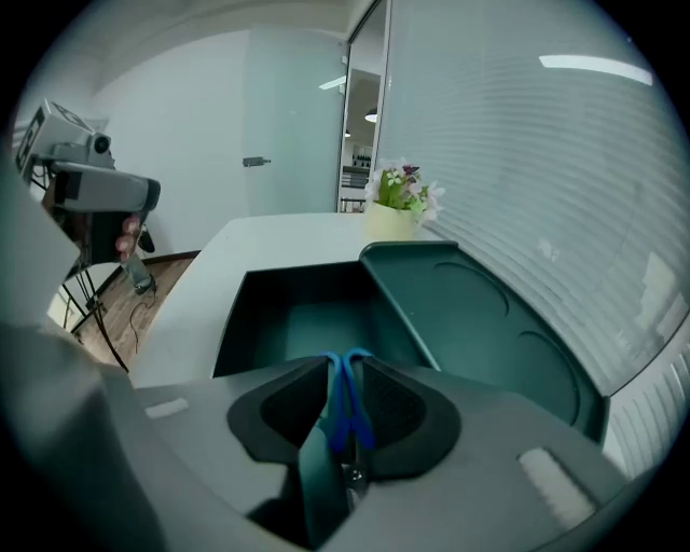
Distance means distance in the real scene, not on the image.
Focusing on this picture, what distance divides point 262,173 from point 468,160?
1595 millimetres

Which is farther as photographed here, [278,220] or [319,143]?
[319,143]

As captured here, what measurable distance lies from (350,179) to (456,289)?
230.8 cm

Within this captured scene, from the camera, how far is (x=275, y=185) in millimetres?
1413

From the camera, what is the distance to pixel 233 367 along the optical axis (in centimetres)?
9.7

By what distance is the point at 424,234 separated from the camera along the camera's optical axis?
1.568 feet

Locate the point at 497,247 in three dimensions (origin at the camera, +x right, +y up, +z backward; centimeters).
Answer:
(36.4, 6.5, -30.6)

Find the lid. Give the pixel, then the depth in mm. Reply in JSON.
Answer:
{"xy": [474, 322], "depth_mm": 111}

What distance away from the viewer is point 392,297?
129mm

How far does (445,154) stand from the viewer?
1.284ft

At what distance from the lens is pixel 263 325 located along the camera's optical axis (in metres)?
0.16

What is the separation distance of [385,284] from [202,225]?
191.2 cm

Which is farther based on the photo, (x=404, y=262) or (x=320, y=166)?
(x=320, y=166)

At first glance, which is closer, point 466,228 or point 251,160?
point 466,228

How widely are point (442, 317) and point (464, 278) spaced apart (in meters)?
0.07

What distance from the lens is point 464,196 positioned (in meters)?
0.37

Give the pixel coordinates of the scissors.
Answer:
[343, 399]

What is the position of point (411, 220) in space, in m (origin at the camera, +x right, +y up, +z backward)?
(0.151, 0.125, -0.352)

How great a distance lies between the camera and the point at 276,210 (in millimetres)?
1561
